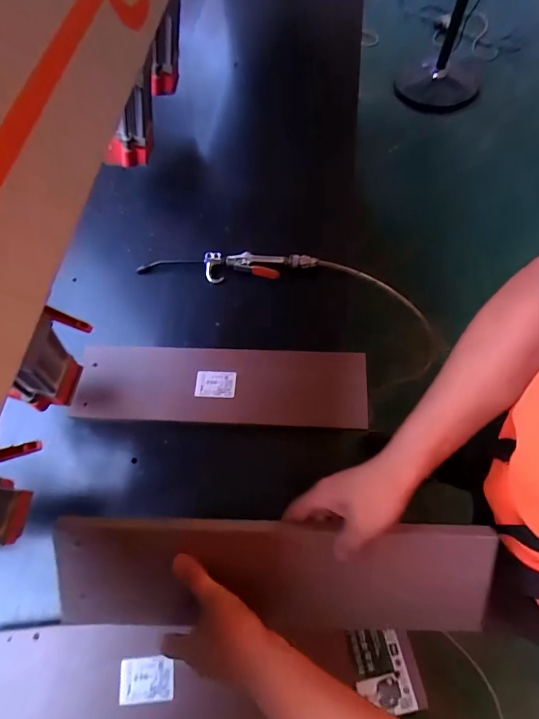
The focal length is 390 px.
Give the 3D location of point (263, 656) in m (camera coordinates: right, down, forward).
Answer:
(-0.005, 0.249, 0.324)

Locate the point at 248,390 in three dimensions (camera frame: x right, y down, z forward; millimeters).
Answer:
(-33, 48, 591)

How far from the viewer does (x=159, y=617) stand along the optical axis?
413 mm

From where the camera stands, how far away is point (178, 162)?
0.808m

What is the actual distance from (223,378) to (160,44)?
0.657 m

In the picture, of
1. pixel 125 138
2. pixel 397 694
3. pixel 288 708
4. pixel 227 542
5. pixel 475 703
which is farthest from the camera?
pixel 475 703

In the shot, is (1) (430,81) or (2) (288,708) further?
(1) (430,81)

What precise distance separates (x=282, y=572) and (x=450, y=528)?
0.587 feet

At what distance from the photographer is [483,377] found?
34.2cm

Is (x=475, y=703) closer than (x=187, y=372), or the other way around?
(x=187, y=372)

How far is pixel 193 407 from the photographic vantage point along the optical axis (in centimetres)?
57.8

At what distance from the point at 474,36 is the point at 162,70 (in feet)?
7.382

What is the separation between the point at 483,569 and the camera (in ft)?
1.305

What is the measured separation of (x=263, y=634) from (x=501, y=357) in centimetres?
32.0

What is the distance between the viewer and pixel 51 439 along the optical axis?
2.105 ft

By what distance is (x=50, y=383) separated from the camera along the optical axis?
47.0 cm

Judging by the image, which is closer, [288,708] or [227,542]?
[288,708]

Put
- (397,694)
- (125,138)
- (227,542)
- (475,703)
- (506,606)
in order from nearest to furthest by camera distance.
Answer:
(227,542) < (397,694) < (506,606) < (125,138) < (475,703)

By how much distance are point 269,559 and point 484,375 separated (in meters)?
0.272

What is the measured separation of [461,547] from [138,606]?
341 millimetres

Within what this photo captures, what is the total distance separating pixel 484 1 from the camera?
6.434 feet

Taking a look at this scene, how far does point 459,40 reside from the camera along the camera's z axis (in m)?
2.015

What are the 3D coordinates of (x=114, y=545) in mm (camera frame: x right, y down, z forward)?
(-157, 188, 388)
